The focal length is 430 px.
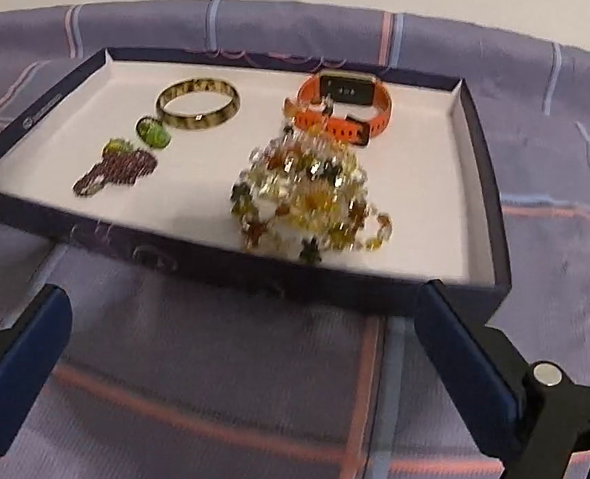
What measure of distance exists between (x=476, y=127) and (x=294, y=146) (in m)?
0.118

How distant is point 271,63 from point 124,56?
0.433ft

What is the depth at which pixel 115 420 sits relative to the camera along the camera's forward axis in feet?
0.488

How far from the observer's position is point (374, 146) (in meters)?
0.269

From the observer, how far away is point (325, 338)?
181mm

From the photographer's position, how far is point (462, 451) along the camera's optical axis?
0.144 meters

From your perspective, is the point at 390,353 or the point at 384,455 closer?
the point at 384,455

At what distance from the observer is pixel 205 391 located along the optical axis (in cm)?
16.2

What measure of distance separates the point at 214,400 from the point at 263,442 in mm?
27

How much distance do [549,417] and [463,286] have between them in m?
0.099

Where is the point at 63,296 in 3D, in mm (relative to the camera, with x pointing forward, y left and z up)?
(102, 62, -17)

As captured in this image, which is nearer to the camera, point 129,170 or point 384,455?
point 384,455

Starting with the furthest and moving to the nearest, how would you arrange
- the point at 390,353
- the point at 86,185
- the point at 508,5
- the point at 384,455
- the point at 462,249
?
the point at 508,5 > the point at 86,185 > the point at 462,249 > the point at 390,353 > the point at 384,455

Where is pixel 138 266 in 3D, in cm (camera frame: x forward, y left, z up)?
(19.9, 7.6, -1.5)

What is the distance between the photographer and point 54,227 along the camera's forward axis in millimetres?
194

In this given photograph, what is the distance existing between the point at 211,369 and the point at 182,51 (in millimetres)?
254

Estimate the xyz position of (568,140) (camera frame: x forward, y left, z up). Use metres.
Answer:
(0.275, -0.217, 0.065)

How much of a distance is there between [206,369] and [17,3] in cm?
51.4

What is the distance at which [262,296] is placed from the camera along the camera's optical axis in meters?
0.192

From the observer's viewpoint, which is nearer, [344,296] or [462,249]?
[344,296]

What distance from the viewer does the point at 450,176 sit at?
0.824 ft

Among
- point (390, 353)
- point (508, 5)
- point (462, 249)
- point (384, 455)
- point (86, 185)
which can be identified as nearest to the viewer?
point (384, 455)

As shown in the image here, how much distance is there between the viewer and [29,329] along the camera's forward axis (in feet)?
0.272
